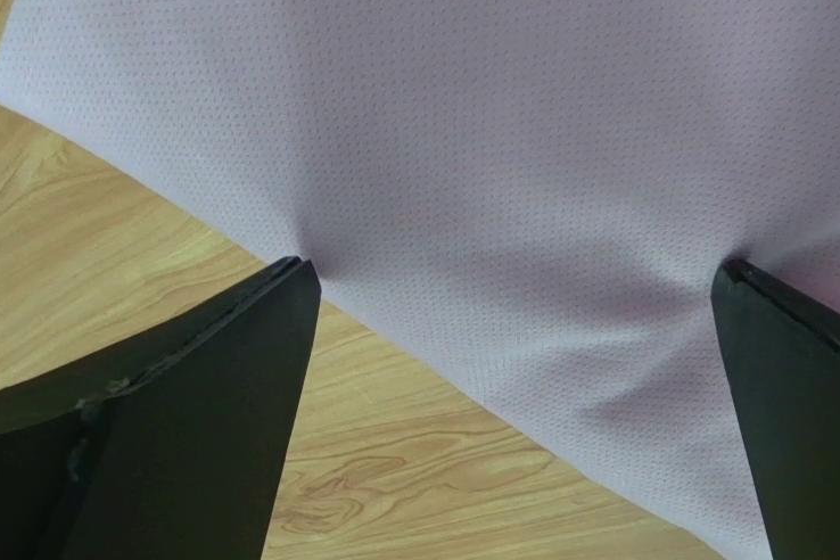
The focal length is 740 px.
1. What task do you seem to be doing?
I seem to be handling or arranging a piece of fabric on a wooden surface.
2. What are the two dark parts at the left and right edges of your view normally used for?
Grasping objects
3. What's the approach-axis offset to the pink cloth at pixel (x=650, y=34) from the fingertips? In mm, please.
22 millimeters
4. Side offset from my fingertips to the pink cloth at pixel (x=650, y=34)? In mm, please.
right: 25 millimeters
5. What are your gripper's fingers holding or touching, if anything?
The fingertips seem to be touching a pale pinkish fabric with a dotted texture.
